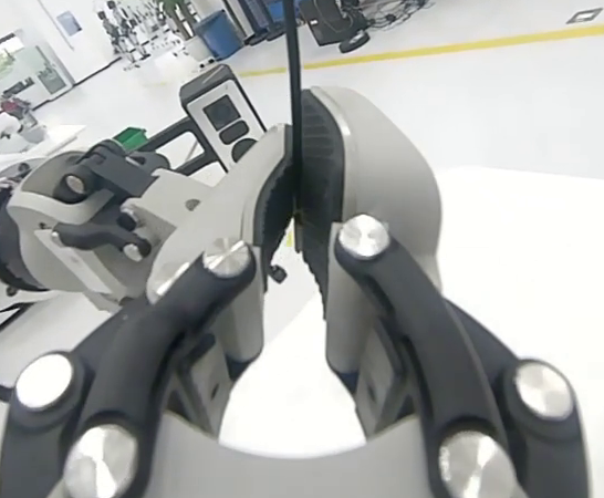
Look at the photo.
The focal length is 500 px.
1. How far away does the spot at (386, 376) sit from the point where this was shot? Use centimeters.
Maybe 8.5 cm.
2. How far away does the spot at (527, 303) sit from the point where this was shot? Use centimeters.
Maybe 38.1 cm.
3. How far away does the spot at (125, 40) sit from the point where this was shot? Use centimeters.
Maybe 536.7 cm.
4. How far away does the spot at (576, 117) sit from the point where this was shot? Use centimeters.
Maybe 164.3 cm.
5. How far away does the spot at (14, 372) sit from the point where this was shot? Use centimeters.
Maybe 220.0 cm.
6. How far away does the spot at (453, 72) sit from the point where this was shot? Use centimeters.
Maybe 238.3 cm.
